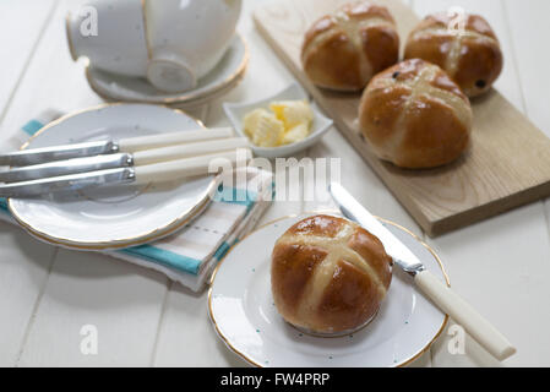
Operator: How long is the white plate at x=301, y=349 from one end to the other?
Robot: 16.2 centimeters
